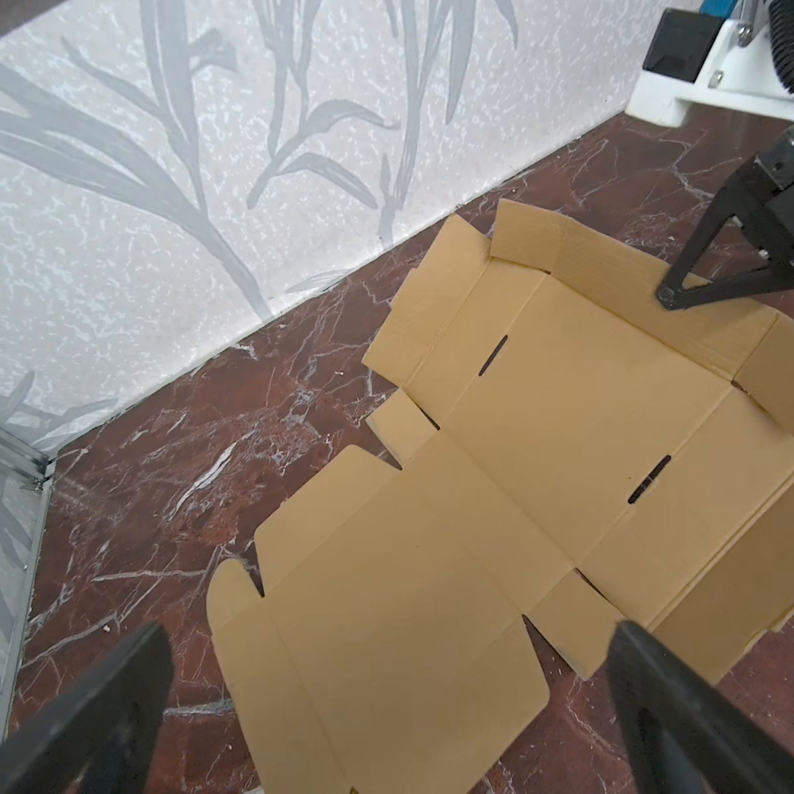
Question: How far are the gripper fingertips from the cardboard at (618,478)?
Answer: 27.7cm

